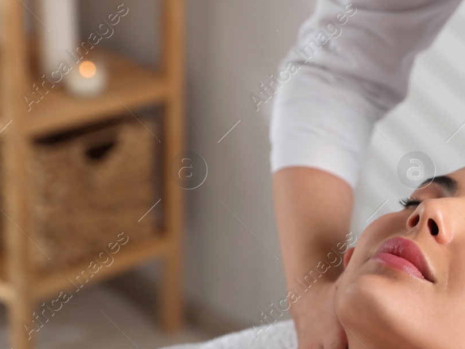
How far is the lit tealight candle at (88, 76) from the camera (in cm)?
233.6
